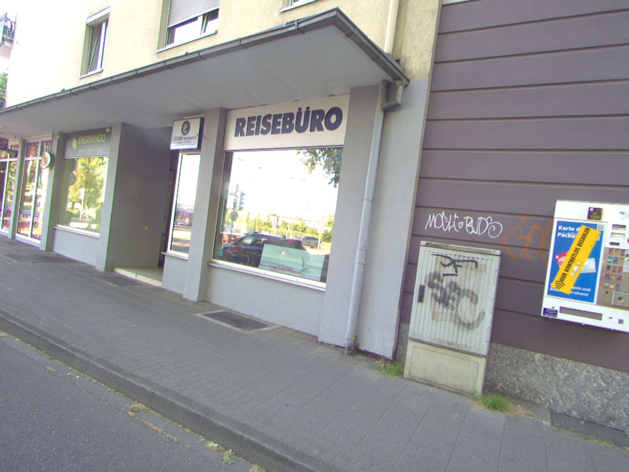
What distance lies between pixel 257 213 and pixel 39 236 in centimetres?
716

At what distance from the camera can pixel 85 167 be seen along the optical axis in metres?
11.4

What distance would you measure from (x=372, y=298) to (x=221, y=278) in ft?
9.62

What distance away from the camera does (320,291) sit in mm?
5148

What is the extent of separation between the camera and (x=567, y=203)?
3.42 meters

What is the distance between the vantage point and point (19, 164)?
12751 mm

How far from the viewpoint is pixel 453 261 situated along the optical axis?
3.78 meters

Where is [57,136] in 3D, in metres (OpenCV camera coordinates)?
(-6.95, -2.59, 10.75)

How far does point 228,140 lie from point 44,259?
6359 mm

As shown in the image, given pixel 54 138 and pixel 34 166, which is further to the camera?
pixel 34 166

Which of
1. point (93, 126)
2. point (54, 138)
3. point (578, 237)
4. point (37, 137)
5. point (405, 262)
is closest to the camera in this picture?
point (578, 237)

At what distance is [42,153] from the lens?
1186 cm

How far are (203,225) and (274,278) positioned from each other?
1.74 m

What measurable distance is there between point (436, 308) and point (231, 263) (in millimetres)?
3859

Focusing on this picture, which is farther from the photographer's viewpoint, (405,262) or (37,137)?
(37,137)

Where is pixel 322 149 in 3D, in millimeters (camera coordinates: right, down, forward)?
(117, -1143, 5369)

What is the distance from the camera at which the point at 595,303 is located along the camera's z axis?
3.25m

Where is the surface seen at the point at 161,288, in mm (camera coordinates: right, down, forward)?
(-2916, 962, 7466)

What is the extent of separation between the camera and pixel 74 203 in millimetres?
11226

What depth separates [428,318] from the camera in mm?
3870

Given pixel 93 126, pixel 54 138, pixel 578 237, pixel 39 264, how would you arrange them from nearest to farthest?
pixel 578 237, pixel 39 264, pixel 93 126, pixel 54 138

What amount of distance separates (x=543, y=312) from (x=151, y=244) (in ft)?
27.4
